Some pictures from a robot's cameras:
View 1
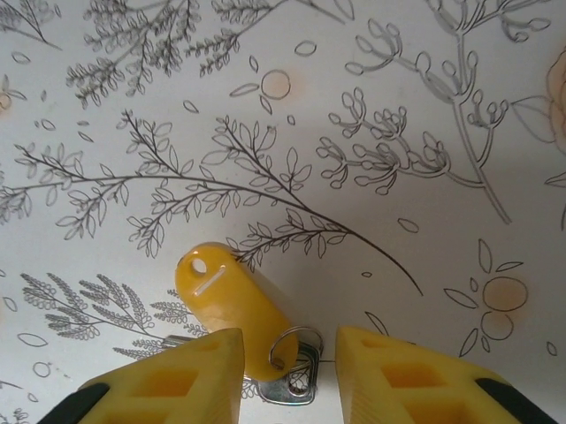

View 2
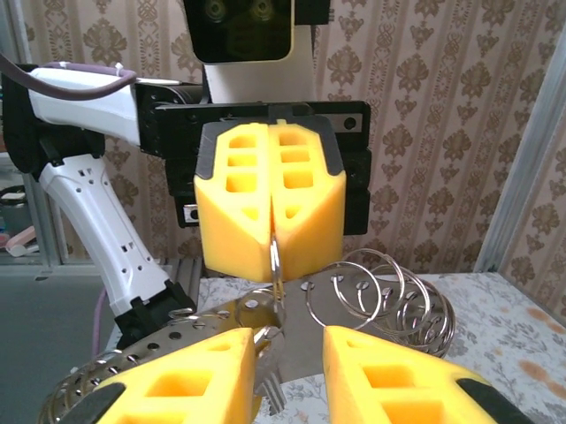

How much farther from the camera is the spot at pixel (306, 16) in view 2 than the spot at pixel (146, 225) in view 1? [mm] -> 28 mm
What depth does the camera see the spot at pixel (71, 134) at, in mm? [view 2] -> 391 mm
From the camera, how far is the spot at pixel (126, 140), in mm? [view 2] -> 306 mm
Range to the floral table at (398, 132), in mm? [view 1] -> 103 mm
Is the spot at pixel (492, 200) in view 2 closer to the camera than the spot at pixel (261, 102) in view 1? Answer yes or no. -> No
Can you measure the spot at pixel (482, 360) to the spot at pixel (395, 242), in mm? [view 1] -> 46 mm
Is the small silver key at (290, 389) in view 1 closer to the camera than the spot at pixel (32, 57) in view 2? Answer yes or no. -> Yes
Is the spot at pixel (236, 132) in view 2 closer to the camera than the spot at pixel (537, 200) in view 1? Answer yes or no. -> No
